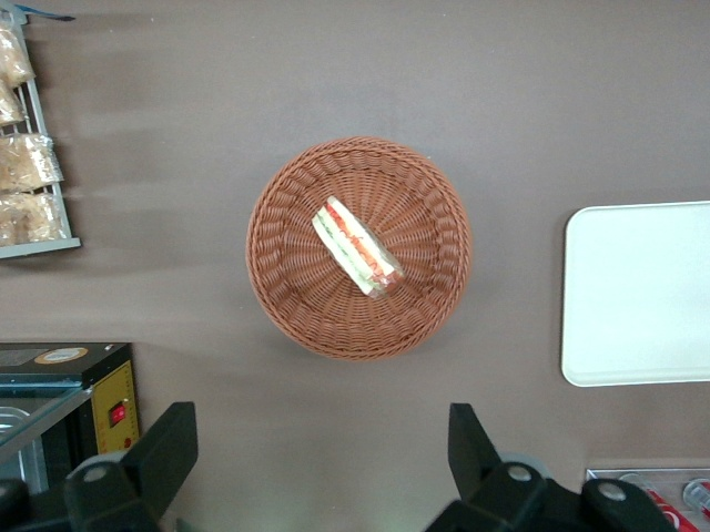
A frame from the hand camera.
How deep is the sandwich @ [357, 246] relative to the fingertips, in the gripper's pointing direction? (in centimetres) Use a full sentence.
The forward offset of the sandwich @ [357, 246] from the gripper's fingertips along the gripper's pointing direction is 35.7 centimetres.
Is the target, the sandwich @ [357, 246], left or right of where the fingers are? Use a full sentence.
To line up with the sandwich @ [357, 246], the gripper must shift right.
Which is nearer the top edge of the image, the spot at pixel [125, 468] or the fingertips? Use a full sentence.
The fingertips are closer to the top edge than the spot at pixel [125, 468].
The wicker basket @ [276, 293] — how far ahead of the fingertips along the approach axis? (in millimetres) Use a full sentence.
The along-axis distance from the fingertips to the wicker basket @ [276, 293] works out to 427 millimetres.
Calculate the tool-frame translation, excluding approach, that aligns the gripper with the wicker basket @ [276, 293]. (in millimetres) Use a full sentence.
The alignment correction needed for the wicker basket @ [276, 293] in the gripper's frame is 97 millimetres to the left and 48 millimetres down.
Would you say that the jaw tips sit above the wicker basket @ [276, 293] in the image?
No.
